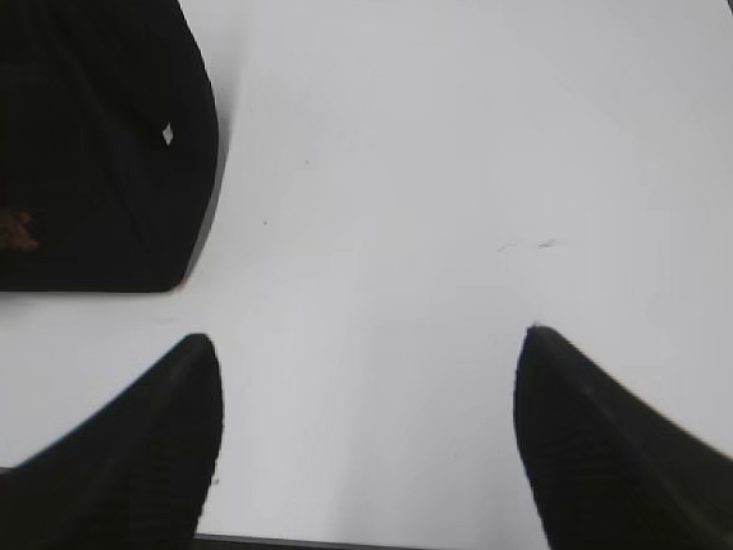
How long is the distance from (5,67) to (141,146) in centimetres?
7.2

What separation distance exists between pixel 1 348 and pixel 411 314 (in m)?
0.238

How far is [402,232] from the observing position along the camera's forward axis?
408 millimetres

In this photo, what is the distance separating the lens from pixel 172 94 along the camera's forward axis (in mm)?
343

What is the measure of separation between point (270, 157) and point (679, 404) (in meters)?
0.301

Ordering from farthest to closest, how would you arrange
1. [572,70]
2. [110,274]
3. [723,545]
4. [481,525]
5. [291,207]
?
[572,70] → [291,207] → [110,274] → [481,525] → [723,545]

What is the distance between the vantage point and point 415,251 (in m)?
0.400

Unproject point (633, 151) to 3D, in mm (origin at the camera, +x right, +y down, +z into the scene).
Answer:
(189, -87, 440)

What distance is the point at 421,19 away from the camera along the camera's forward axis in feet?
1.710

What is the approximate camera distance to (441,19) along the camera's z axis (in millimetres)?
521

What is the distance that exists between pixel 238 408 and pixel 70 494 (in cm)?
28.3

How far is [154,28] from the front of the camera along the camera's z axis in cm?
31.8

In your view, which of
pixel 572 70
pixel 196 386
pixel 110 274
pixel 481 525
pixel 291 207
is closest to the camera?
pixel 196 386

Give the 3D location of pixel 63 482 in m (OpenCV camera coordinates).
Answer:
(-0.035, 0.024, 0.074)

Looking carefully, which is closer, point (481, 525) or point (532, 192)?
point (481, 525)

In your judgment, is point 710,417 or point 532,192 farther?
point 532,192

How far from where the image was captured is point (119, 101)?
303 millimetres

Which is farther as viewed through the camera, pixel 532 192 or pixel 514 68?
pixel 514 68

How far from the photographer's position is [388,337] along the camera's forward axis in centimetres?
36.9

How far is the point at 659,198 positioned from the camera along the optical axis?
418 mm

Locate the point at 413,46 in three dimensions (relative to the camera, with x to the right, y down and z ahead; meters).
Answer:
(0.038, -0.186, 0.504)

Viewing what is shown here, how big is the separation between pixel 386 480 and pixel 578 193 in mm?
229

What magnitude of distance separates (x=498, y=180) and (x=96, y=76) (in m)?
0.258
